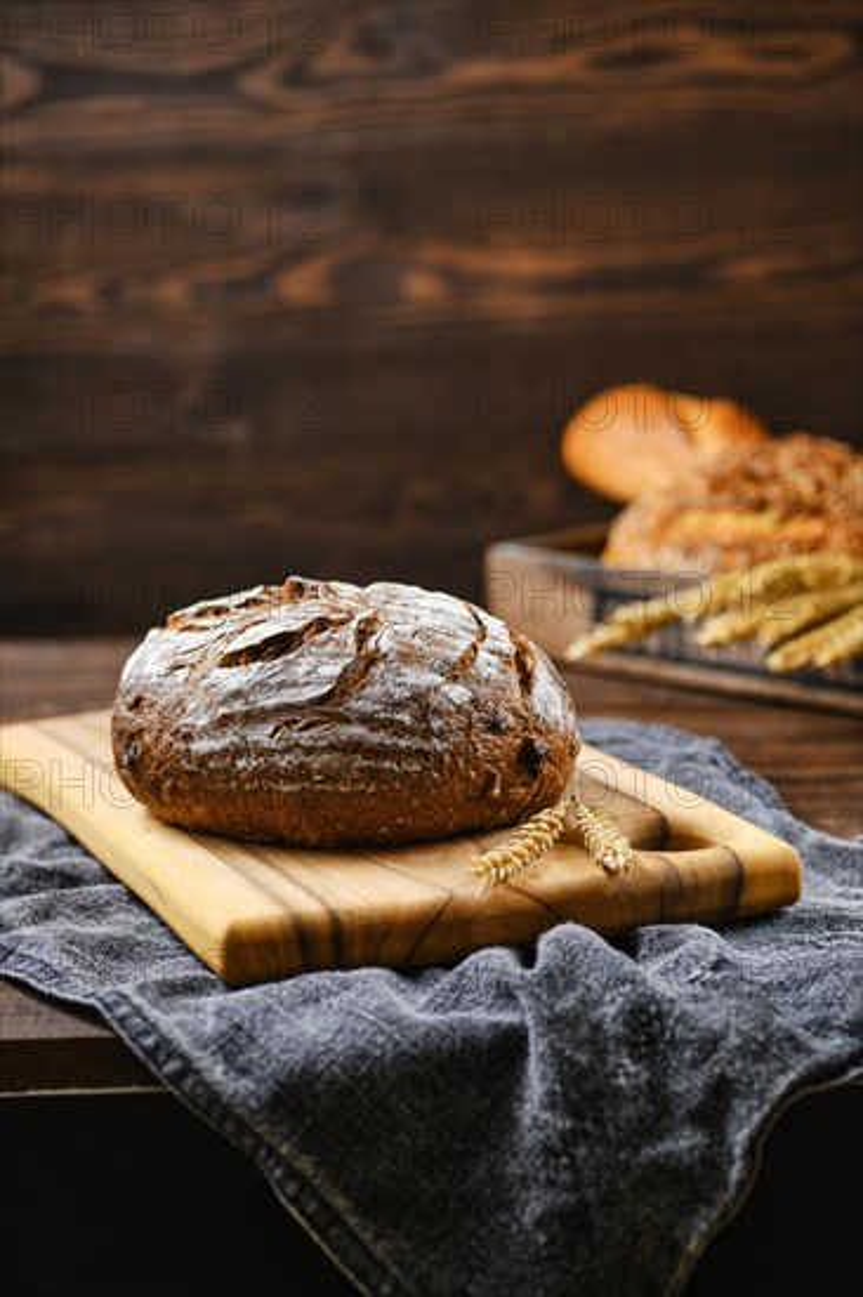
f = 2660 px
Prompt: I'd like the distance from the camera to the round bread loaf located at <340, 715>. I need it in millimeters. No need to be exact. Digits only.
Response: 1201

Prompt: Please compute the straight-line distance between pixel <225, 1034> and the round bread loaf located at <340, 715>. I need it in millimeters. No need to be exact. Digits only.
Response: 189

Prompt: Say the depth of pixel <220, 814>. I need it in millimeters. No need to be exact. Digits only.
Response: 1214

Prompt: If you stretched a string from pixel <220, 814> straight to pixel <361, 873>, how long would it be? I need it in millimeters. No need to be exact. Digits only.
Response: 78

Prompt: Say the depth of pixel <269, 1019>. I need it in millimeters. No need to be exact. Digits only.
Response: 1072

